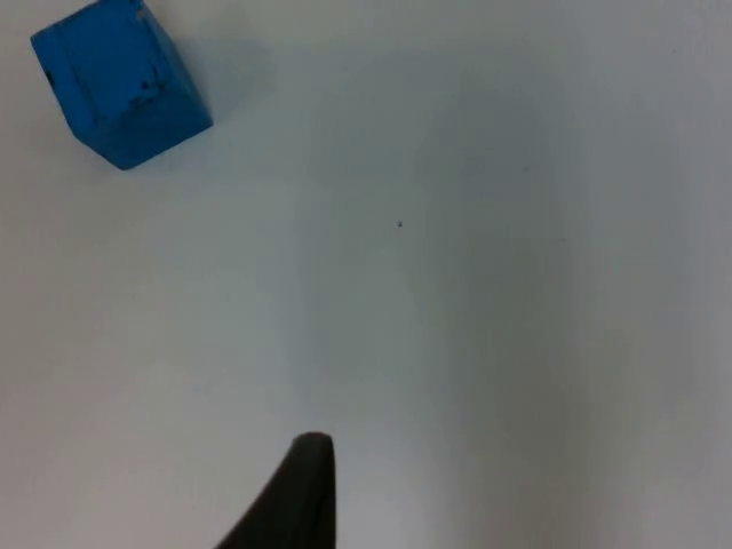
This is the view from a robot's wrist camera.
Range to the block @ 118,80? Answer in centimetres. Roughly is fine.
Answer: 29 centimetres or so.
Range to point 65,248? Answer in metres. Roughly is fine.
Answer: Approximately 0.33 metres.
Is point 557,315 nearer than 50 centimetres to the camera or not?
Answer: Yes.
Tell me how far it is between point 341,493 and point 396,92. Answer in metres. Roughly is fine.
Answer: Around 0.19 metres, point to point.
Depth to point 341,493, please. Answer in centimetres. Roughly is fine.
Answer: Approximately 31 centimetres.
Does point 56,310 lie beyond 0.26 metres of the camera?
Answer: Yes.
